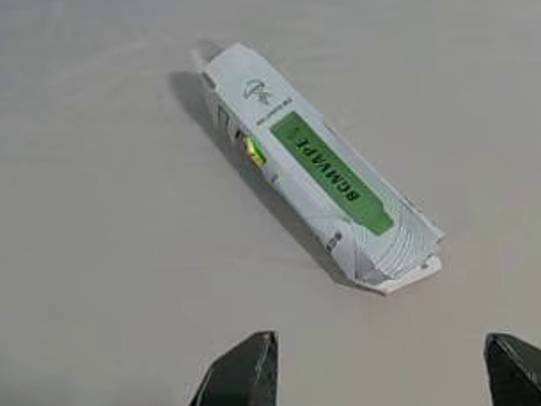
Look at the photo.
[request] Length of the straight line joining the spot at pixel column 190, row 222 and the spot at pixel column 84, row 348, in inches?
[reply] I get 3.0 inches.
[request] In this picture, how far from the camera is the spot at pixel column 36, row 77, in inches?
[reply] About 16.0 inches from the camera.
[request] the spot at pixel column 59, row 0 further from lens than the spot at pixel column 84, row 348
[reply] yep
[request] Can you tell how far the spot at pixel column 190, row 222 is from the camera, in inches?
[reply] About 14.1 inches from the camera.
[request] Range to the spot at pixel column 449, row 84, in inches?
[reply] 15.8 inches or so.
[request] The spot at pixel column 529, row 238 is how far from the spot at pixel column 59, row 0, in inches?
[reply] I get 11.6 inches.
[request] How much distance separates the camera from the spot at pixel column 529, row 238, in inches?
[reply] It's roughly 13.8 inches from the lens.
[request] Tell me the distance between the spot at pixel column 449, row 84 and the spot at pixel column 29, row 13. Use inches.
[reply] About 9.5 inches.
